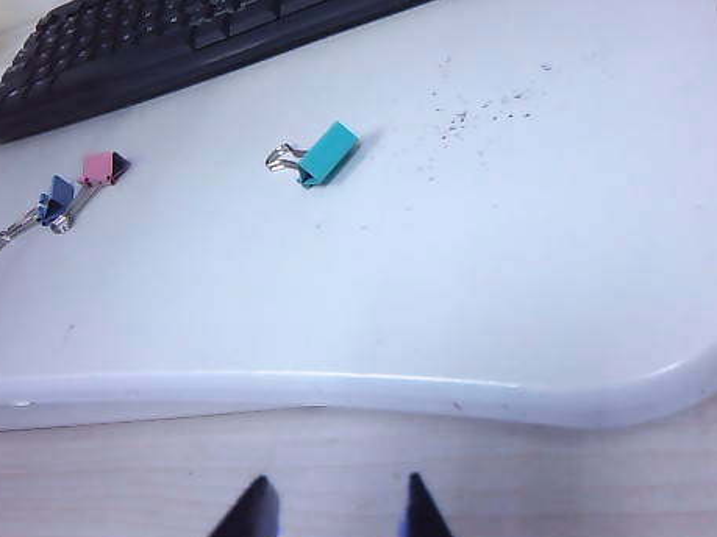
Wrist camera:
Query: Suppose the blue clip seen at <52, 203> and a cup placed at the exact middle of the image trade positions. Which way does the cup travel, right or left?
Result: left
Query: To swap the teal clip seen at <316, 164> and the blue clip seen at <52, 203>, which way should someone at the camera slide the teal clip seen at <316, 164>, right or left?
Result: left
